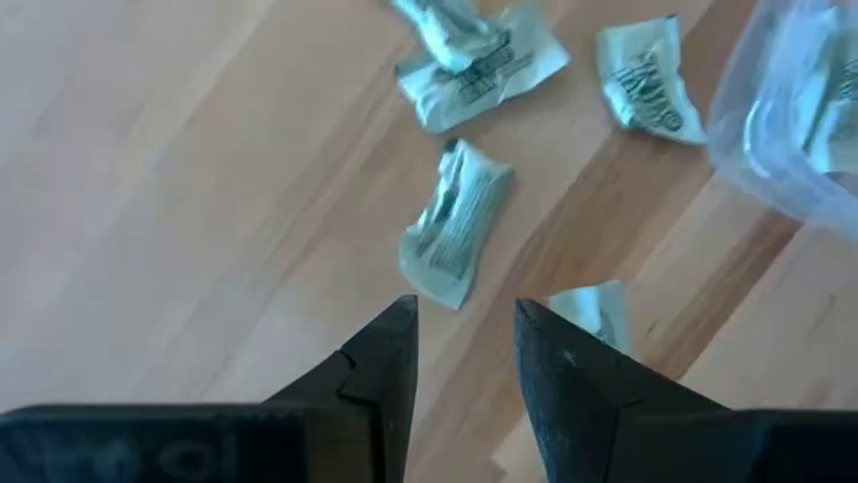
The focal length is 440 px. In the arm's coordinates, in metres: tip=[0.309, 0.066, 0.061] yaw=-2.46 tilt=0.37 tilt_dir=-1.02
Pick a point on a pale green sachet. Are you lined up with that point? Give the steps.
Pale green sachet: at (443, 242)
Spot straight below the gripper: (450, 296)
Offset right in the picture ≈ -0.003 m
Offset up in the picture ≈ 0.022 m
Picture right, in the arm's axes = (cos(yaw), sin(yaw)) = (cos(-2.46), sin(-2.46)) = (-0.777, -0.630)
Picture up, in the arm's axes = (-sin(yaw), cos(yaw)) = (0.630, -0.777)
Move = offset right * picture right + offset up * picture up = -0.003 * (-0.777, -0.630) + 0.022 * (0.630, -0.777) = (0.016, -0.015) m
Target = tip + move = (0.309, 0.066) + (0.016, -0.015) = (0.325, 0.051) m
Length of the move = sqrt(0.016^2 + (-0.015)^2) = 0.022 m
Lined up (within 0.02 m)? 0.022 >= 0.02, so no
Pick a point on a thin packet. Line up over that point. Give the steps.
Thin packet: at (451, 95)
Spot straight below the gripper: (450, 296)
Offset right in the picture ≈ -0.001 m
Offset up in the picture ≈ 0.077 m
Picture right, in the arm's axes = (cos(yaw), sin(yaw)) = (cos(-2.46), sin(-2.46)) = (-0.777, -0.630)
Picture up, in the arm's axes = (-sin(yaw), cos(yaw)) = (0.630, -0.777)
Move = offset right * picture right + offset up * picture up = -0.001 * (-0.777, -0.630) + 0.077 * (0.630, -0.777) = (0.049, -0.059) m
Target = tip + move = (0.309, 0.066) + (0.049, -0.059) = (0.358, 0.007) m
Length of the move = sqrt(0.049^2 + (-0.059)^2) = 0.077 m
Lined up to begin with (within 0.02 m)? 0.077 >= 0.02, so no
